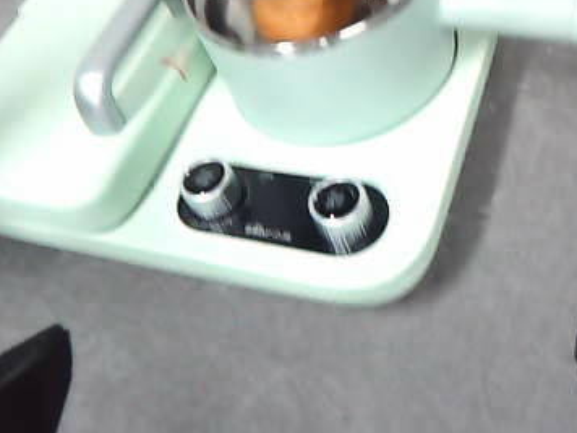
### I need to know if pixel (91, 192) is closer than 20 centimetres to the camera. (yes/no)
no

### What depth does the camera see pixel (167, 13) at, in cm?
48.1

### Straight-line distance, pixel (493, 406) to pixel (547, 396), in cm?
2.8

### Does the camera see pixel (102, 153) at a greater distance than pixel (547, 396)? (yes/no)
yes

